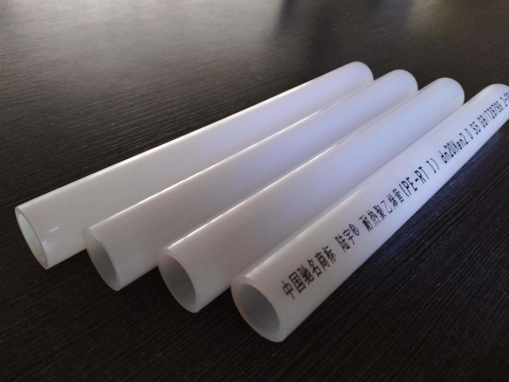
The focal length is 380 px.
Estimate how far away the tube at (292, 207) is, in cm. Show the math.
Opposite edges: (169, 290), (452, 79)
Physical size: about 14.0 cm
Size in the image = sqrt((452 - 169)^2 + (290 - 79)^2) = 353 px
Distance from the camera = focal length * physical size / size in the image = 380 * 14.0 / 353 = 15.1 cm
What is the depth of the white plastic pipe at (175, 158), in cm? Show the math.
Opposite edges: (26, 242), (368, 68)
Physical size: about 15.8 cm
Size in the image = sqrt((368 - 26)^2 + (242 - 68)^2) = 384 px
Distance from the camera = focal length * physical size / size in the image = 380 * 15.8 / 384 = 15.6 cm
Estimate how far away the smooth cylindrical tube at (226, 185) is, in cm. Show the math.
Opposite edges: (90, 259), (417, 90)
Physical size: about 14.8 cm
Size in the image = sqrt((417 - 90)^2 + (259 - 90)^2) = 368 px
Distance from the camera = focal length * physical size / size in the image = 380 * 14.8 / 368 = 15.3 cm
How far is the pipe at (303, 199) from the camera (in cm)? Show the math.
Opposite edges: (169, 290), (452, 79)
Physical size: about 13.9 cm
Size in the image = sqrt((452 - 169)^2 + (290 - 79)^2) = 353 px
Distance from the camera = focal length * physical size / size in the image = 380 * 13.9 / 353 = 15.0 cm
